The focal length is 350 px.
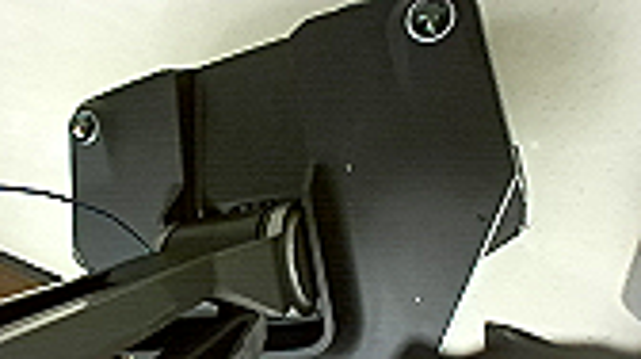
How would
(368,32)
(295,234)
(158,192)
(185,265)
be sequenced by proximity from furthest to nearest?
1. (158,192)
2. (368,32)
3. (295,234)
4. (185,265)

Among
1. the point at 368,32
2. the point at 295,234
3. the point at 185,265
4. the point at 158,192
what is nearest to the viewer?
the point at 185,265

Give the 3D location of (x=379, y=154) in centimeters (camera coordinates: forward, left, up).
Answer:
(40.0, -6.9, 2.8)

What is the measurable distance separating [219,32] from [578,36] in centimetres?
70.2

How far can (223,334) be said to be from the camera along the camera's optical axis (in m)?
0.124

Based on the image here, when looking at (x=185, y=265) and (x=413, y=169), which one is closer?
(x=185, y=265)

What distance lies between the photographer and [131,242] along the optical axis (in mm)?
512

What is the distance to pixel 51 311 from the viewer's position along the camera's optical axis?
182 mm

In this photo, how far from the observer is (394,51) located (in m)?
0.405

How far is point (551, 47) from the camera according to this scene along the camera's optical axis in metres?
0.593

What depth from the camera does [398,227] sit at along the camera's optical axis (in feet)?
1.266

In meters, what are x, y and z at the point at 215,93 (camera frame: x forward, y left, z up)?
(0.535, 0.162, 0.132)

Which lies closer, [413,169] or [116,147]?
[413,169]

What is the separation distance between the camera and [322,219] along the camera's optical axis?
0.405 m

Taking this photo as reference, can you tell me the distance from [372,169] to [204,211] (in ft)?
0.856

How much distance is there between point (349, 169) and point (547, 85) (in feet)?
1.442

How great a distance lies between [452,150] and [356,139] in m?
0.107

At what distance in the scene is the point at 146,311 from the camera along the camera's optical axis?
7.86 inches

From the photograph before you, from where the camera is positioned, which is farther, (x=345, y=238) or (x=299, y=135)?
(x=299, y=135)

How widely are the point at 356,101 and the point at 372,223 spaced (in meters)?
0.146

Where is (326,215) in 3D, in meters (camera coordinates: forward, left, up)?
(0.402, -0.007, -0.043)

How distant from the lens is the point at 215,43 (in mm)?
790

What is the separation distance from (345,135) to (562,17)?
469 mm
